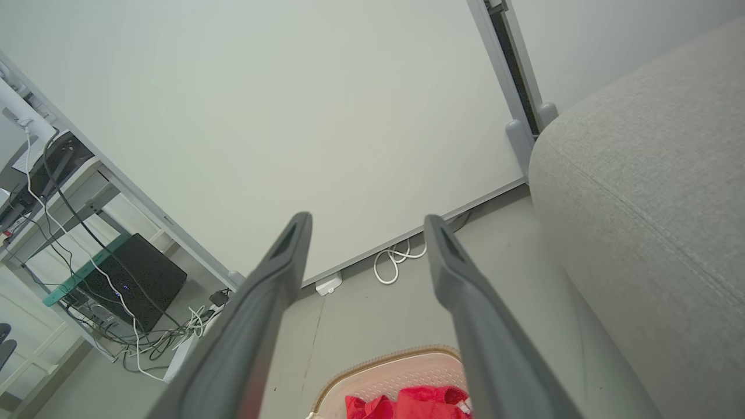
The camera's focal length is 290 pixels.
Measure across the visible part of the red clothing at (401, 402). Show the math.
True span ≈ 19.8 cm
Endpoints: (346, 402), (458, 402)
Span in the image = 458 - 346 = 112 px
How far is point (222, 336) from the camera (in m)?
0.062
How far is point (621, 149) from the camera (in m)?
0.286
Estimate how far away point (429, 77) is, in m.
0.648
